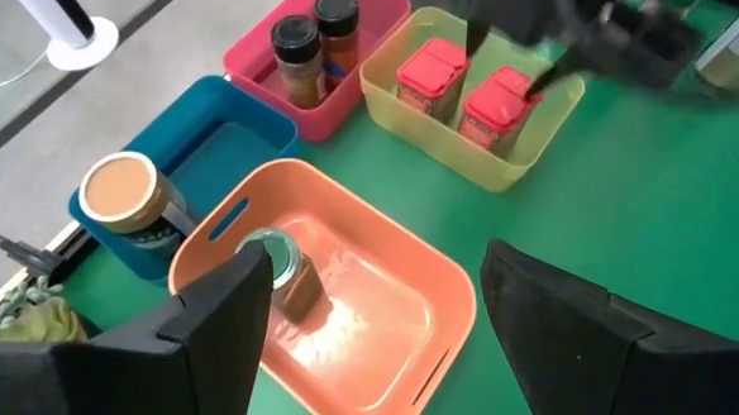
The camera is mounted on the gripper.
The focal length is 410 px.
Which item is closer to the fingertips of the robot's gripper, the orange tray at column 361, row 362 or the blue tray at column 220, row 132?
orange tray
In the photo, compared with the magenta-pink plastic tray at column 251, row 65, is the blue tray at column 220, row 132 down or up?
down
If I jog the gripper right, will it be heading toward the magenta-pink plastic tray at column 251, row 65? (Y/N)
N
